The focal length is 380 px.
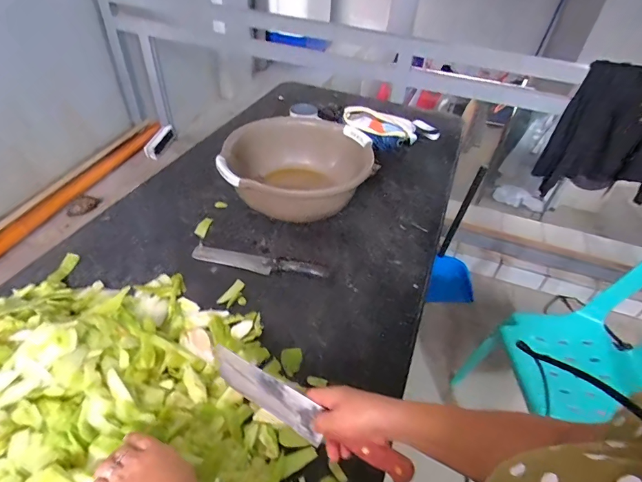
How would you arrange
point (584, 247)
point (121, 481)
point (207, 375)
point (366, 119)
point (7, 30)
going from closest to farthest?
point (121, 481)
point (207, 375)
point (366, 119)
point (7, 30)
point (584, 247)

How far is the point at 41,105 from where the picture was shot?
1720mm

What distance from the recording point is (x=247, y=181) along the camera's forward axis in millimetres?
782

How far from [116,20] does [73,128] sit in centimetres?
55.3

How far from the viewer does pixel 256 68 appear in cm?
253.8

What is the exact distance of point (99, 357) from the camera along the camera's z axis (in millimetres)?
544

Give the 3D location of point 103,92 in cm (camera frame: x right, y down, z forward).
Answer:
(-104.3, -71.4, 180.6)

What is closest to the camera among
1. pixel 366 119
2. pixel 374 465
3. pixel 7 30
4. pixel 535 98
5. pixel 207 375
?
pixel 374 465

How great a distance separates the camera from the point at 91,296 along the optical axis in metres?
0.67

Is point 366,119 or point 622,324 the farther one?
point 622,324

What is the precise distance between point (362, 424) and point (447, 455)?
0.10 meters

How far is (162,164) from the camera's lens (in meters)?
1.84

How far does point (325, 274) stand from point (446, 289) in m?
1.23

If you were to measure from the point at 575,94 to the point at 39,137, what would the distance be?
2.28 meters

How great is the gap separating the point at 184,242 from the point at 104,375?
1.120 feet

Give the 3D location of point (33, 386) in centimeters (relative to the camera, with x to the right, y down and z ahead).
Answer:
(-36.8, 18.6, 48.2)

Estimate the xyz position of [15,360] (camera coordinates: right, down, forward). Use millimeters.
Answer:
(-392, 153, 483)

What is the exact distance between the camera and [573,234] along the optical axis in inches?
78.06

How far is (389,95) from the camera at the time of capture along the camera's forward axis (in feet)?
5.43

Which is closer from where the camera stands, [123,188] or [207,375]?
[207,375]

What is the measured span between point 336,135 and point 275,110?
443 mm

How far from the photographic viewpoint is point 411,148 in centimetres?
117.5

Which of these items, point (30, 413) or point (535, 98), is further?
point (535, 98)
